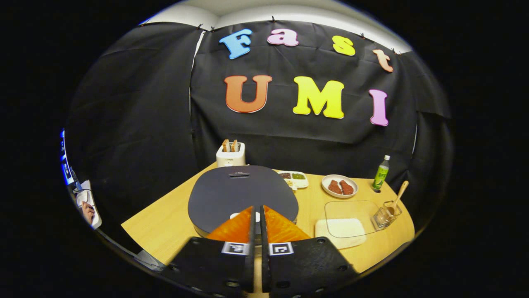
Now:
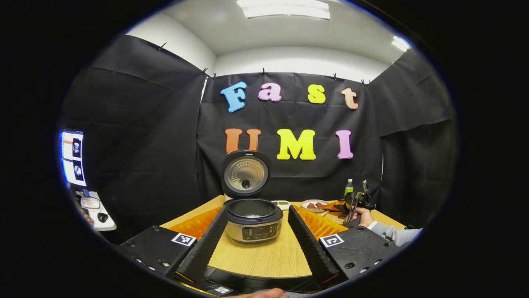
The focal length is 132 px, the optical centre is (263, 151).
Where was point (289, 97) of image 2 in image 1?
[309, 43]
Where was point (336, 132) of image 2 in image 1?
[370, 91]
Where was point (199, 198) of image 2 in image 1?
[198, 164]
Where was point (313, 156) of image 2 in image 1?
[340, 115]
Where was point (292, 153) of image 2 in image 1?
[314, 107]
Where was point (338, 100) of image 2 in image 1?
[370, 58]
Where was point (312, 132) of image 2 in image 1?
[340, 85]
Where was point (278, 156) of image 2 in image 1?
[295, 110]
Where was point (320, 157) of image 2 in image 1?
[349, 118]
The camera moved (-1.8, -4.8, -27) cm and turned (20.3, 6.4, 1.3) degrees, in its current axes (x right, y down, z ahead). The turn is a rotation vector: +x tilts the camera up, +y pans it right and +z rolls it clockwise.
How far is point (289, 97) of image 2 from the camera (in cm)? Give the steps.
Same point in image 1: (309, 43)
Lens distortion: too large to triangulate
Estimated depth ≈ 116.6 cm
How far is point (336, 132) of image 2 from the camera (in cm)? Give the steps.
Same point in image 1: (370, 91)
Lens distortion: too large to triangulate
Estimated depth ≈ 110.2 cm
